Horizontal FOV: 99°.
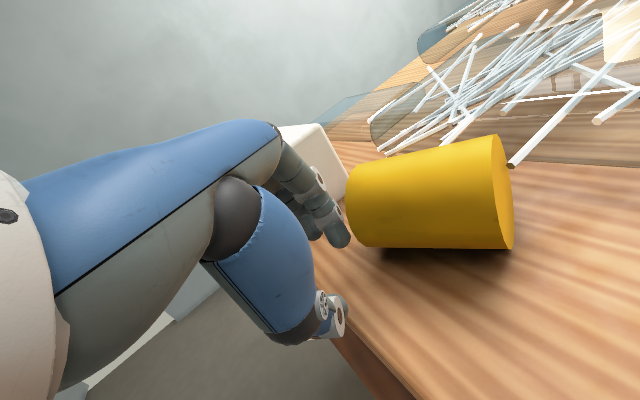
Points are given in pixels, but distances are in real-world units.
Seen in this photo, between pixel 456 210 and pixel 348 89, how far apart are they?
6.764 feet

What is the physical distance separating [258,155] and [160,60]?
175.7 centimetres

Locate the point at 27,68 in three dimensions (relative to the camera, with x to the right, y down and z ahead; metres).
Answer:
(-1.363, -0.613, 1.276)

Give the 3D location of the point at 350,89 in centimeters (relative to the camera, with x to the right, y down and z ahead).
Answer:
(23.2, -84.0, 208.0)

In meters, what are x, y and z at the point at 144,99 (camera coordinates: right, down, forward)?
(-0.964, -0.552, 1.504)

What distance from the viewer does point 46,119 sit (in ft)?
4.393

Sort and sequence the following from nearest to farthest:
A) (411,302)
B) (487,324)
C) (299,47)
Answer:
(487,324)
(411,302)
(299,47)

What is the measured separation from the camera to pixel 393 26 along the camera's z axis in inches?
84.51

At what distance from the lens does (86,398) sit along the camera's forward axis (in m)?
1.664

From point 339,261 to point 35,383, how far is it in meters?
0.272

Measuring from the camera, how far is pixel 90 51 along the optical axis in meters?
1.364

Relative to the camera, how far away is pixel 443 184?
7.84 inches

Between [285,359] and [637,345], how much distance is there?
1229 mm

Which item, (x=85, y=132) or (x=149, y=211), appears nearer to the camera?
(x=149, y=211)

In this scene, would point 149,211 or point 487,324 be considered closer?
point 149,211

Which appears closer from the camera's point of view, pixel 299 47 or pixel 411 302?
pixel 411 302

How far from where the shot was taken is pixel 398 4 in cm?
212.9

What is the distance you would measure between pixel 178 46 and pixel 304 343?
1.680m

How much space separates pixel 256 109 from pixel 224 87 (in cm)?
22.6

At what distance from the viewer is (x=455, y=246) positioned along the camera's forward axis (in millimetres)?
219

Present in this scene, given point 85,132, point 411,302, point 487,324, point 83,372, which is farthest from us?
point 85,132

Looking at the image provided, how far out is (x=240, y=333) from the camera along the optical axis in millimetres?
1434

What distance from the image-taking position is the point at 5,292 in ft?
0.172
